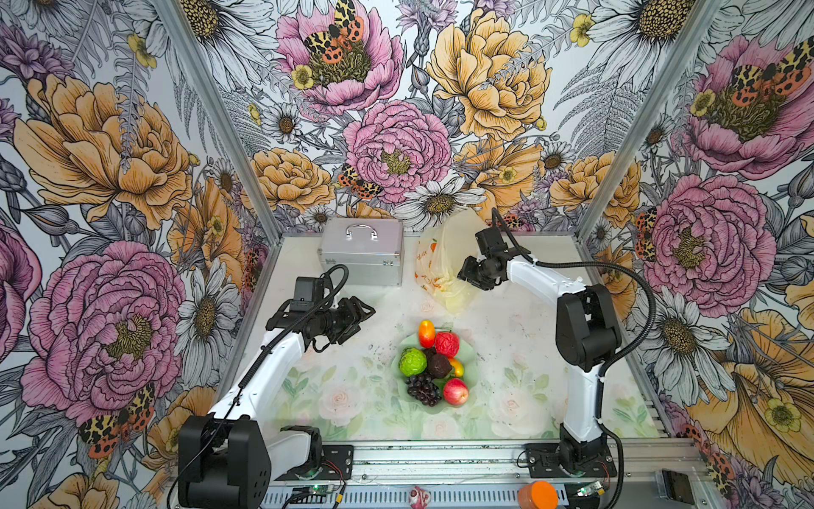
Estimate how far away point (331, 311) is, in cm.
73.2
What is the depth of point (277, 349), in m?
0.533
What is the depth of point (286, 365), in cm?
53.7
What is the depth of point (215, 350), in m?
0.904
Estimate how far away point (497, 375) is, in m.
0.898
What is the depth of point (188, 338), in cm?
79.8
